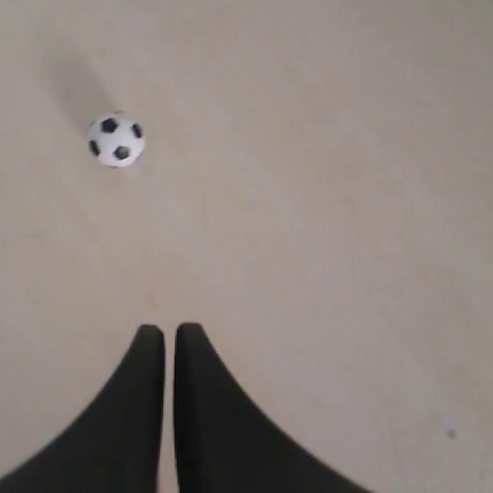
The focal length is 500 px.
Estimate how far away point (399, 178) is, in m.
0.323
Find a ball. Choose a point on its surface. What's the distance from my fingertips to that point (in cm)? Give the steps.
Where the fingertips would meet: at (170, 360), depth ≈ 12.0 cm
Ball: at (116, 138), depth ≈ 29.9 cm
Forward = object depth - fingertip depth = 29.9 - 12.0 = 17.9 cm
Right of the fingertips ≈ -3.3 cm
Down from the fingertips ≈ -8.4 cm
Total distance = sqrt(forward^2 + right^2 + down^2) = sqrt(17.9^2 + (-3.3)^2 + (-8.4)^2) = 20.0 cm
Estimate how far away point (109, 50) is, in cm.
35.4
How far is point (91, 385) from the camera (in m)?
0.293
